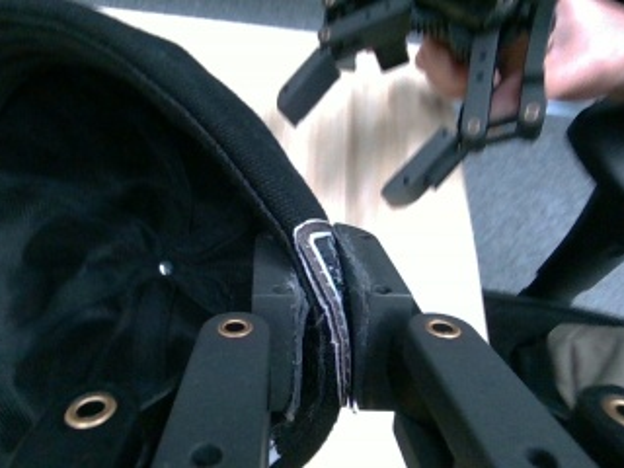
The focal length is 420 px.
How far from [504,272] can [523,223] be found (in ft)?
0.53

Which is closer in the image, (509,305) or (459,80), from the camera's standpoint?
(459,80)

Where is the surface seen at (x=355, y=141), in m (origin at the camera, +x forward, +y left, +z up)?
(0.291, -0.029, 0.063)

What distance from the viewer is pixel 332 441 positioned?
0.20 metres

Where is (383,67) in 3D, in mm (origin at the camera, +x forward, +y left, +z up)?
(256, -42, 99)

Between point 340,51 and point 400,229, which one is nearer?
point 340,51

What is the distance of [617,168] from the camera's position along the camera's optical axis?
0.30 meters

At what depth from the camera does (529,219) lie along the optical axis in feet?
3.71

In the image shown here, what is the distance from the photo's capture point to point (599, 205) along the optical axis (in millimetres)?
407

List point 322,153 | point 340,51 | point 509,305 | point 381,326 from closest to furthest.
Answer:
point 381,326 < point 340,51 < point 322,153 < point 509,305

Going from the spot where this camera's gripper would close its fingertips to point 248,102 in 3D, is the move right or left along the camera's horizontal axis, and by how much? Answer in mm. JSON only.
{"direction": "left", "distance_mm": 45}

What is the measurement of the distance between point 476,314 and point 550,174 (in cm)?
113.8

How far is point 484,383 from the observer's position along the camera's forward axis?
61 millimetres

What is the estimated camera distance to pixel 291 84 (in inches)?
9.14

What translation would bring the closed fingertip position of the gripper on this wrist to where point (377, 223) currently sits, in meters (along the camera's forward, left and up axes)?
(0.149, -0.040, 0.014)

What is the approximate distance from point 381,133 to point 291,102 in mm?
88

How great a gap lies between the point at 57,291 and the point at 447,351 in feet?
0.58

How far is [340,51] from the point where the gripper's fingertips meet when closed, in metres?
0.16

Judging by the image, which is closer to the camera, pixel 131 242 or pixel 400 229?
pixel 131 242

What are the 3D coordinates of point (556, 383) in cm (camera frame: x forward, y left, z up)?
(37.9, -20.8, -12.8)

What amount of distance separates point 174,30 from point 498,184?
3.422 ft

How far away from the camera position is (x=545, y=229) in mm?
1125

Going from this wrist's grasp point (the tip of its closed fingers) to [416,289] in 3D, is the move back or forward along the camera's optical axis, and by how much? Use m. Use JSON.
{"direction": "forward", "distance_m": 0.132}

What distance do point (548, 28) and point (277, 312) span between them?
194mm

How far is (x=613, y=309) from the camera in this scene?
1.09 metres

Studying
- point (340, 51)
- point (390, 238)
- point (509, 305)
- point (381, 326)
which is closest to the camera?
point (381, 326)

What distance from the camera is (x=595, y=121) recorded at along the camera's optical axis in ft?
1.05
